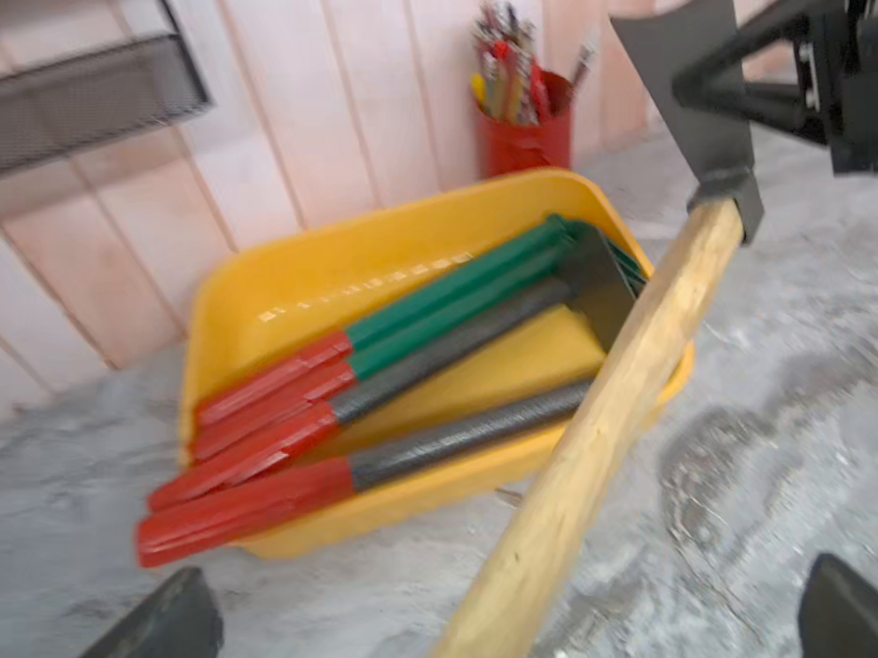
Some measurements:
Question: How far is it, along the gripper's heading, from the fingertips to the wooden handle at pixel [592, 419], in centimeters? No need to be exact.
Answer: ~11 centimeters

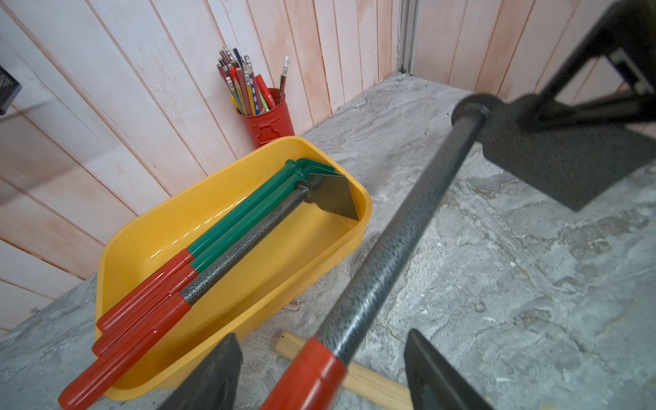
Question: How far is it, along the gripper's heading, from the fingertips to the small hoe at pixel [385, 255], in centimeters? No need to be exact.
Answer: ~4 centimeters

